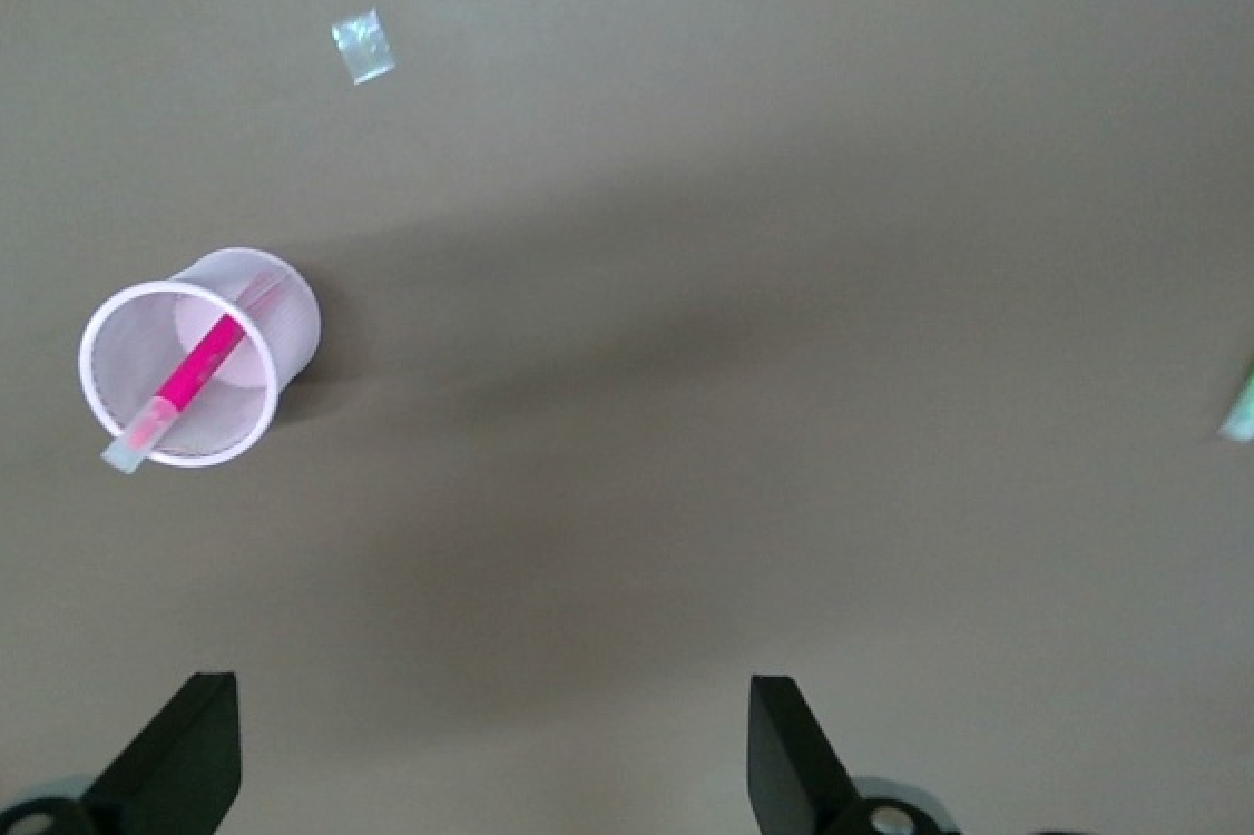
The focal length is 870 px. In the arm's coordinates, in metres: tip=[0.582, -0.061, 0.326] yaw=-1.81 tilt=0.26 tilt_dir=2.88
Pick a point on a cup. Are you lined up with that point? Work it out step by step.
Cup: pixel (275, 312)
Going straight down, the gripper lands at: (536, 276)
Error right in the picture ≈ -0.125 m
Error up in the picture ≈ -0.002 m
Picture right, in the arm's axes = (cos(yaw), sin(yaw)) = (cos(-1.81), sin(-1.81)) = (-0.237, -0.972)
Picture up, in the arm's axes = (-sin(yaw), cos(yaw)) = (0.972, -0.237)
Move = error right · picture right + error up · picture up = -0.125 · (-0.237, -0.972) + (-0.002) · (0.972, -0.237) = (0.028, 0.122) m
Target = tip + move = (0.582, -0.061) + (0.028, 0.122) = (0.610, 0.061) m
Length of the move = √(0.028² + 0.122²) = 0.125 m
Lined up (within 0.02 m)? 0.125 ≥ 0.02, so no
